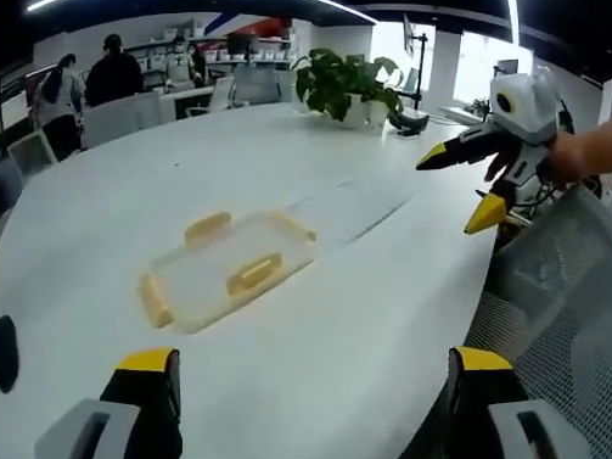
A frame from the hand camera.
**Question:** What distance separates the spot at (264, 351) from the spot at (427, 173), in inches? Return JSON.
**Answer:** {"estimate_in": 20.5}

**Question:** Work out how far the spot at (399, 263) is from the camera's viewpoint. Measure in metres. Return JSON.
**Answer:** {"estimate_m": 0.286}

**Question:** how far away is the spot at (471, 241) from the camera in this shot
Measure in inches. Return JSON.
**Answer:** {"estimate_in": 12.9}

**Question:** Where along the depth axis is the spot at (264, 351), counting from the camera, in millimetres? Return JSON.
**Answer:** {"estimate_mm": 192}

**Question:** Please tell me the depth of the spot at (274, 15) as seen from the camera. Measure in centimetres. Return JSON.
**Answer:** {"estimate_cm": 431.7}

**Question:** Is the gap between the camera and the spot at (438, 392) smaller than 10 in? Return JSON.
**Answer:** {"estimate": true}

